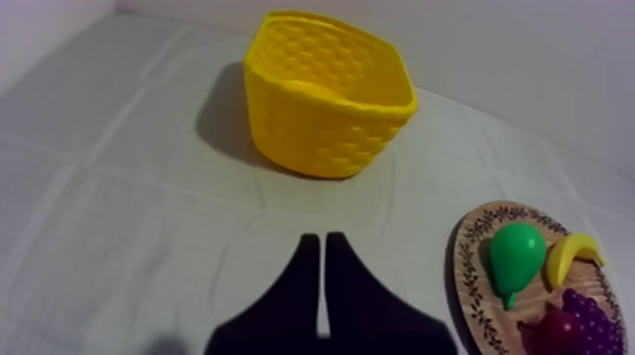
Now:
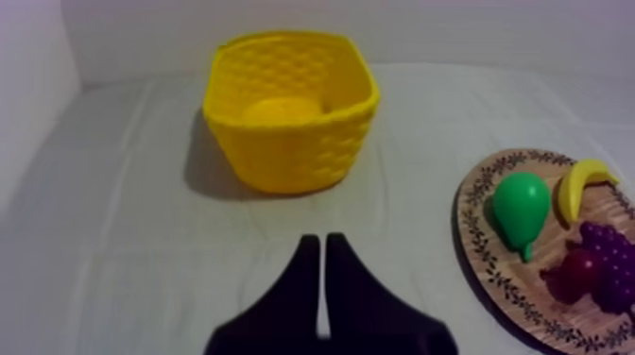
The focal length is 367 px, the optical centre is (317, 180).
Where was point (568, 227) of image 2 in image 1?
[551, 290]
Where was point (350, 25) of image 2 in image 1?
[395, 39]
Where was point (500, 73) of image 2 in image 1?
[518, 132]
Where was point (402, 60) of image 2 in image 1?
[431, 90]
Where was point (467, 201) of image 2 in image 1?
[465, 235]
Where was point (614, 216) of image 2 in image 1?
[593, 294]
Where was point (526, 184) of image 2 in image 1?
[527, 235]
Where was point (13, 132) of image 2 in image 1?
[37, 25]
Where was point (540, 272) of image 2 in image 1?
[518, 323]
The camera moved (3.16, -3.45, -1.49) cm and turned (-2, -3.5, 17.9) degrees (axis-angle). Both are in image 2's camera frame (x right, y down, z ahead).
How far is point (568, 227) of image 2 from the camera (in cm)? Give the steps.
In image 1: (551, 290)
Lens distortion: too large to triangulate
Depth ≈ 39.1 cm
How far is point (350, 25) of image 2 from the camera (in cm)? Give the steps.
In image 1: (395, 39)
Lens distortion: too large to triangulate
Depth ≈ 64.7 cm
